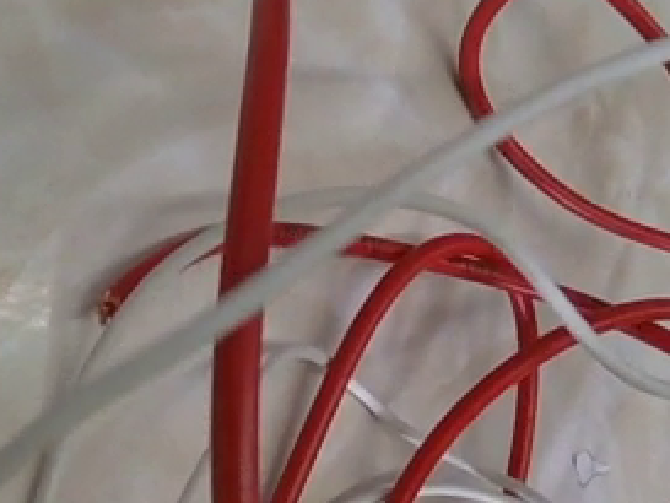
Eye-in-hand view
farther from viewpoint pixel <300, 334> vs pixel <141, 415>	Pixel <300, 334>.
measured depth of pixel <492, 487>	0.159 m.
dist pixel <418, 197> to pixel <467, 47>	0.028 m.
farther of pixel <418, 197> and pixel <514, 398>	Pixel <514, 398>.
pixel <438, 352> / pixel <300, 334> distance	0.033 m.
